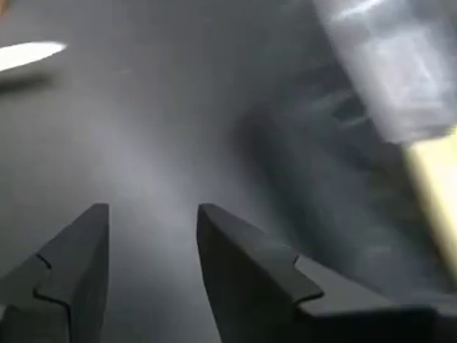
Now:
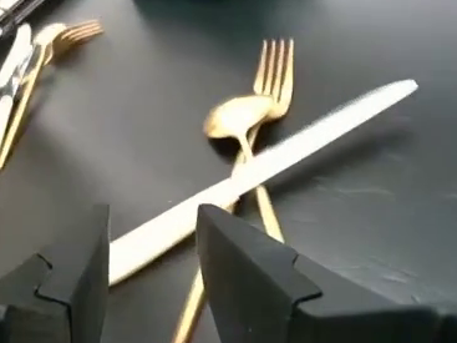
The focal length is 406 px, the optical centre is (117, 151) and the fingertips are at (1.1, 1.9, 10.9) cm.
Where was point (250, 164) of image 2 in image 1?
out of view
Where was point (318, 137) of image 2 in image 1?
out of view
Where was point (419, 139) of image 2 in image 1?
[68, 84]
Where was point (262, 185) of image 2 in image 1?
out of view
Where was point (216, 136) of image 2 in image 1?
out of view
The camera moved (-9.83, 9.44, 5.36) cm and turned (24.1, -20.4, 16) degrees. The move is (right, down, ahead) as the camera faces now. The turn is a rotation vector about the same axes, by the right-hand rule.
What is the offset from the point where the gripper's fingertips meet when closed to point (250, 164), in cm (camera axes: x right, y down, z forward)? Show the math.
Match in image 1: out of view, so can't triangulate
Estimated depth: about 23.7 cm
Right of the camera = (x - centre x) * depth / focal length = (250 - 117) * 23.7 / 406 = 7.8 cm
Down from the camera = (y - centre y) * depth / focal length = (164 - 151) * 23.7 / 406 = 0.8 cm
Offset = (right, down, depth) - fingertips = (7.8, 0.8, 23.7) - (1.1, 1.9, 10.9) = (6.7, -1.1, 12.8) cm
Between the fingers? no
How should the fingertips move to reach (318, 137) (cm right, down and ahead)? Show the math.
Match in image 1: out of view, so can't triangulate
Estimated depth: about 22.3 cm
Right of the camera = (x - centre x) * depth / focal length = (318 - 117) * 22.3 / 406 = 11.0 cm
Down from the camera = (y - centre y) * depth / focal length = (137 - 151) * 22.3 / 406 = -0.8 cm
Offset = (right, down, depth) - fingertips = (11.0, -0.8, 22.3) - (1.1, 1.9, 10.9) = (9.9, -2.7, 11.4) cm
Between the fingers? no
